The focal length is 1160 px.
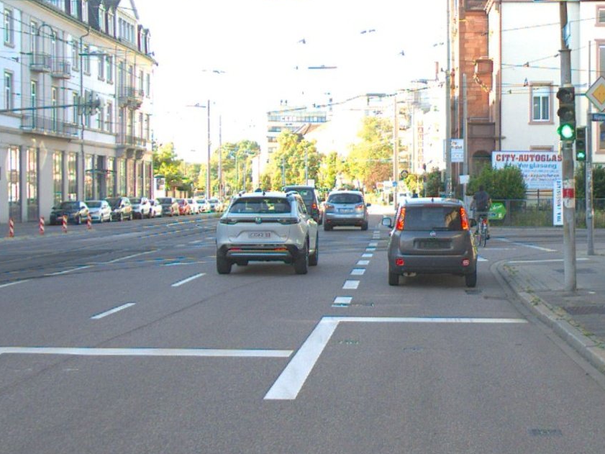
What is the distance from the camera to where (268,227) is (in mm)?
22138

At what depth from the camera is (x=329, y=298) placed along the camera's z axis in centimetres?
1837

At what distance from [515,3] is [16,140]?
104 feet

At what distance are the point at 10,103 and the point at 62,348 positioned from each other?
206 ft

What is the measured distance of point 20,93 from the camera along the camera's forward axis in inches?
2915

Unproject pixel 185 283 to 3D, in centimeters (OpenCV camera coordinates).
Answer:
(-206, 96, 2113)

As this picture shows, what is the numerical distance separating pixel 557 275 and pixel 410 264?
3.22 meters

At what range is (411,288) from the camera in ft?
66.4

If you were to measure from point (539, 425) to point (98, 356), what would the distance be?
5.23 metres

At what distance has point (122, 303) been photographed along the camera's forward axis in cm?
1769

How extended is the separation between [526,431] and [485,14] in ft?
233

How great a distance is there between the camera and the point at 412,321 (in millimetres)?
15172

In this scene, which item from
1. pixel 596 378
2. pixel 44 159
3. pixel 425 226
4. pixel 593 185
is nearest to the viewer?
pixel 596 378

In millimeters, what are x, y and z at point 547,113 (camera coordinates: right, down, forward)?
(15315, -6775, 71451)

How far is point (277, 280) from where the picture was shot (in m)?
21.7

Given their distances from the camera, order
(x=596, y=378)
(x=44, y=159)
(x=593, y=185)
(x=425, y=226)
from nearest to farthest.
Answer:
(x=596, y=378), (x=425, y=226), (x=593, y=185), (x=44, y=159)

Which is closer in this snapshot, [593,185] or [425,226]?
[425,226]

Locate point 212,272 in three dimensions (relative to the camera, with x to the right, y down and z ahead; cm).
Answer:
(-178, 87, 2382)

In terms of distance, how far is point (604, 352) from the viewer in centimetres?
1109

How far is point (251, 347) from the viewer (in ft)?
40.9

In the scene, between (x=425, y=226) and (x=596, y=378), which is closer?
(x=596, y=378)

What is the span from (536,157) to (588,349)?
5355 centimetres
